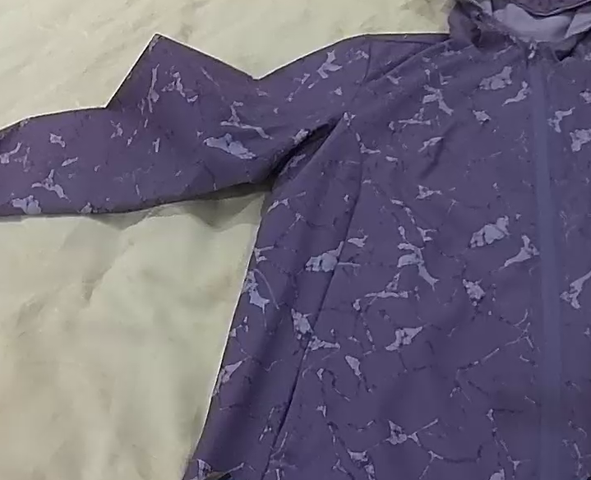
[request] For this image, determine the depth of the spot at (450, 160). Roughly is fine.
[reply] Roughly 48 centimeters from the viewpoint.
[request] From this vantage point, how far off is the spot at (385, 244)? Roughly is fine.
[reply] Estimated at 43 centimeters.
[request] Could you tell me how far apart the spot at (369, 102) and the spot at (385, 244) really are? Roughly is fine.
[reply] I get 16 centimeters.
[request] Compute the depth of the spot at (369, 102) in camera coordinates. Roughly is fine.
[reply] The depth is 52 centimeters.
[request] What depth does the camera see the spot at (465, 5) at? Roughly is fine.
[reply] Approximately 62 centimeters.
